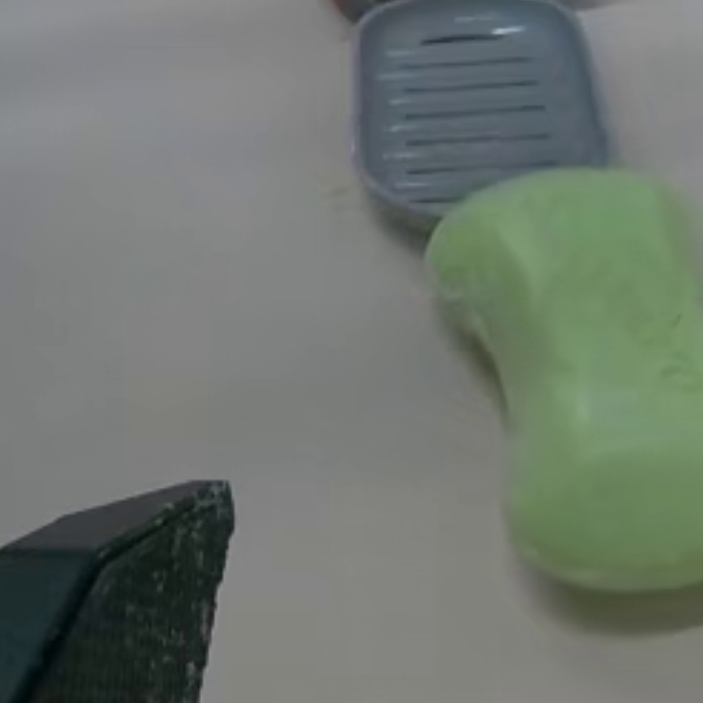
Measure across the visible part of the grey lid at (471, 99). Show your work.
Physical span ≈ 5.9 cm
Edge pixels: (357, 128), (590, 70)
Span in pixels = √((590 - 357)² + (128 - 70)²) = 240 px
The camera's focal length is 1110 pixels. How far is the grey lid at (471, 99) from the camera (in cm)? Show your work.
Distance = focal length × physical span / span in pixels = 1110 × 5.9 / 240 = 27.3 cm
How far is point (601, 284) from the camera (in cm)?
18.9
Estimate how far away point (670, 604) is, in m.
0.179
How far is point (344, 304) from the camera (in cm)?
22.4
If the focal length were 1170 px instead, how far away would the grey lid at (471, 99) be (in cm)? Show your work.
Distance = focal length × physical span / span in pixels = 1170 × 5.9 / 240 = 28.8 cm
